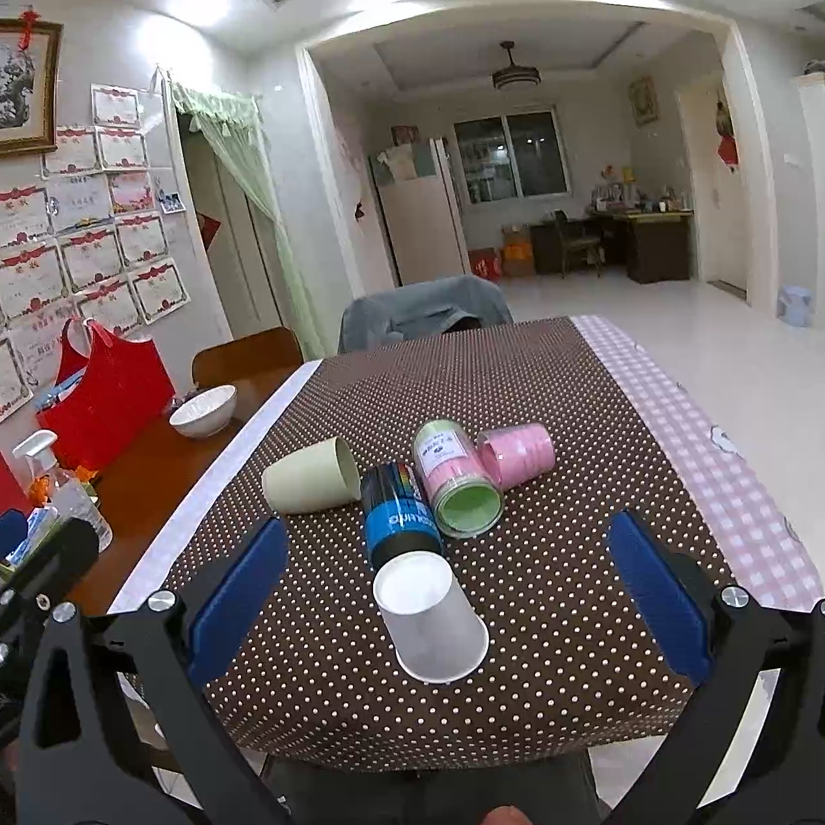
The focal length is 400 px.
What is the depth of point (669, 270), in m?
3.49
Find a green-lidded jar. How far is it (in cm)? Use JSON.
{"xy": [456, 482], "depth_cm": 35.4}
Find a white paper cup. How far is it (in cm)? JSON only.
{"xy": [430, 619], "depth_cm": 22.0}
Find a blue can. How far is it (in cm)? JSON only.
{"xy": [398, 518], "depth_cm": 33.0}
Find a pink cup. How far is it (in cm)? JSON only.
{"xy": [518, 453], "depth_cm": 39.8}
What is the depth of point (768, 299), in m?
2.38
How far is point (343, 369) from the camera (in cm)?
87.6
